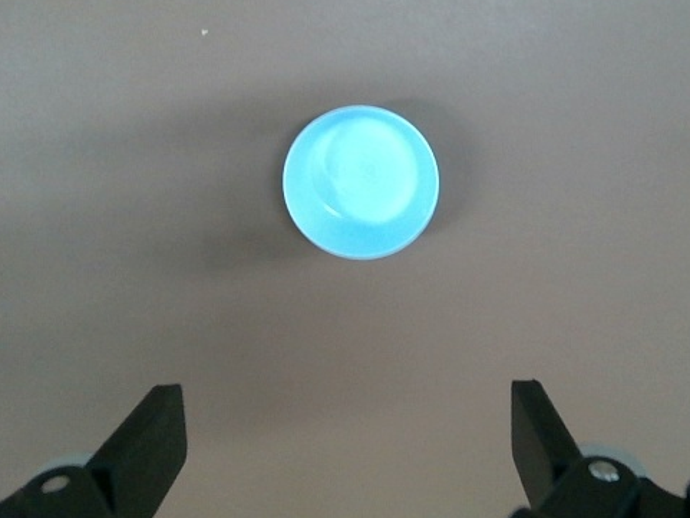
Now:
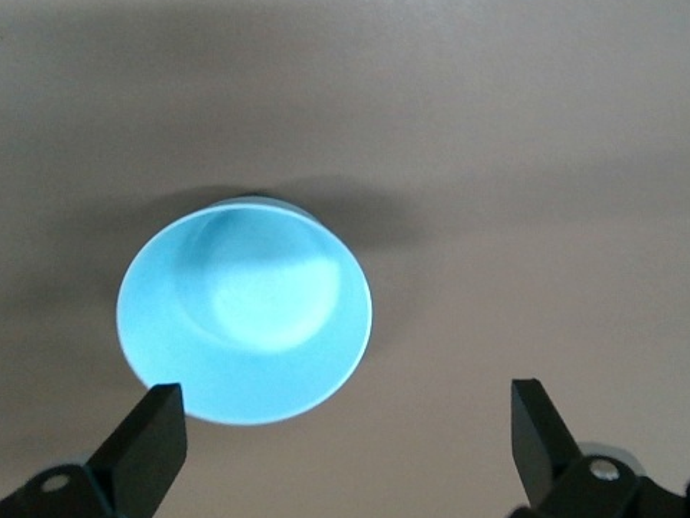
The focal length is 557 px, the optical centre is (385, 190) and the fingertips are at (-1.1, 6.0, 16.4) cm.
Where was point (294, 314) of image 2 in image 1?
[390, 199]
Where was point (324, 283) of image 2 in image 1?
[408, 175]
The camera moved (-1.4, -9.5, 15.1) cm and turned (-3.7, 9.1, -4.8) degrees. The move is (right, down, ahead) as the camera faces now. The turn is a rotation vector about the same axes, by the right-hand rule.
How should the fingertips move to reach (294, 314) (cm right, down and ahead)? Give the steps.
Match in image 1: (390, 199)
Lens distortion: small
Corrected for the turn = (390, 199) rotated by (3.7, -9.1, 4.8) degrees = (302, 160)
Disparity in y = 160 - 314 = -154 px
Pixels from centre = 160 - 190 = -30 px
Depth = (focal length * move down - pixels from centre * move ahead) / disparity = (557 * (-9.5) - (-30) * 15.1) / (-154) = (-5291.5 - (-453)) / (-154) = -4838.5 / (-154) = 31.4 cm
Right of the camera = (x - centre x) * depth / focal length = (294 - 385) * 31.4 / 557 = -5.1 cm
Down from the camera = (y - centre y) * depth / focal length = (314 - 190) * 31.4 / 557 = 7.0 cm
Offset = (right, down, depth) - fingertips = (-5.1, 7.0, 31.4) - (-1.1, 6.0, 16.4) = (-4.0, 1.0, 15.0) cm
Between the fingers? no
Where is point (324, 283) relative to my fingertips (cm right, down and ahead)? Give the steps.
Match in image 1: (408, 175)
Lens distortion: small
Corrected for the turn = (408, 175) rotated by (3.7, -9.1, 4.8) degrees = (322, 137)
Disparity in y = 137 - 283 = -146 px
Pixels from centre = 137 - 190 = -53 px
Depth = (focal length * move down - pixels from centre * move ahead) / disparity = (557 * (-9.5) - (-53) * 15.1) / (-146) = (-5291.5 - (-800.3)) / (-146) = -4491.2 / (-146) = 30.8 cm
Right of the camera = (x - centre x) * depth / focal length = (324 - 385) * 30.8 / 557 = -3.4 cm
Down from the camera = (y - centre y) * depth / focal length = (283 - 190) * 30.8 / 557 = 5.1 cm
Offset = (right, down, depth) - fingertips = (-3.4, 5.1, 30.8) - (-1.1, 6.0, 16.4) = (-2.3, -0.9, 14.4) cm
Between the fingers? no
